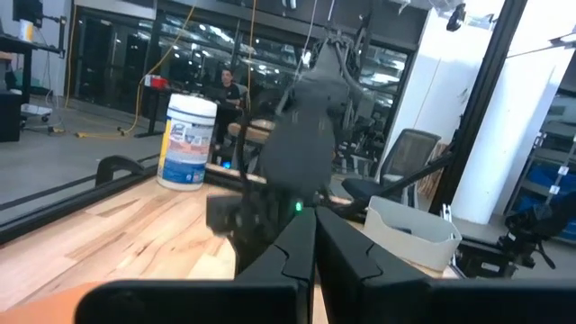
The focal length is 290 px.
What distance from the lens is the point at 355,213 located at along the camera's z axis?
77.9 centimetres

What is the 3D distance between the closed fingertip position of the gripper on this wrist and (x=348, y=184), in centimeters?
257.5

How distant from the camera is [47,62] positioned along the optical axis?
404.7cm

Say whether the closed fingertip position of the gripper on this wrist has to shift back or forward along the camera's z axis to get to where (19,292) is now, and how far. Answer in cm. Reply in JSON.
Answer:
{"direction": "forward", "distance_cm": 19.6}

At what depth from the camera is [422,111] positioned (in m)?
4.529

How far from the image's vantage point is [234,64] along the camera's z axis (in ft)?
15.707

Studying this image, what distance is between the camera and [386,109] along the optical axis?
470.3cm

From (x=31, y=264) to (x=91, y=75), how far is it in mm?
5619

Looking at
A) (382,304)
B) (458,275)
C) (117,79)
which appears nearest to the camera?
(382,304)

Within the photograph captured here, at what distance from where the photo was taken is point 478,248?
30.17 inches

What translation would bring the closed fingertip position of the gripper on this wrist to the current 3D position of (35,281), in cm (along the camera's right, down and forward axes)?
(-29.6, 11.2, 21.5)

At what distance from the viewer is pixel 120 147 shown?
3877 mm

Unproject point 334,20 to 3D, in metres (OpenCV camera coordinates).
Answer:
(0.724, -2.358, 4.724)

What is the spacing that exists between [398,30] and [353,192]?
3.403 metres

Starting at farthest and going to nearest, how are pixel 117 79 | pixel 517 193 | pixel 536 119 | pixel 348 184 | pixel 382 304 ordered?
pixel 117 79
pixel 517 193
pixel 536 119
pixel 348 184
pixel 382 304

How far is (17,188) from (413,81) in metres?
4.860

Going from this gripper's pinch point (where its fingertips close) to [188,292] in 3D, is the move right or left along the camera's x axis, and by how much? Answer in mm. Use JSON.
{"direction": "left", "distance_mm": 22}

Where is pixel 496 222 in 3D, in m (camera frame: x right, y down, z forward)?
(3.100, 0.866, 4.334)

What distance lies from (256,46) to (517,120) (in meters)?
3.912

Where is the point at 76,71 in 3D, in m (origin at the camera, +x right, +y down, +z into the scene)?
(-3.559, -1.563, 4.819)

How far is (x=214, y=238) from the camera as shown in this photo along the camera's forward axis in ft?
1.701

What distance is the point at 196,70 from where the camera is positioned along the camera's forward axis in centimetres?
474.4

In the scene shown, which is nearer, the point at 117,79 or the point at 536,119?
the point at 536,119

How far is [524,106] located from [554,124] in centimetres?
65.2

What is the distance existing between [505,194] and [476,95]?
14.620 ft

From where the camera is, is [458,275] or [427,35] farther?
[427,35]

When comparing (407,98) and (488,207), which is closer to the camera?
(488,207)
